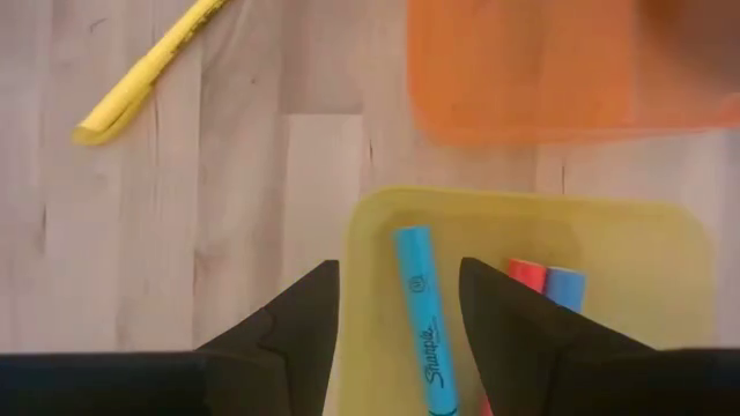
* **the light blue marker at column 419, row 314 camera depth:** 17 cm
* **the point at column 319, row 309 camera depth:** 8 cm
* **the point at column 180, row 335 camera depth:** 21 cm
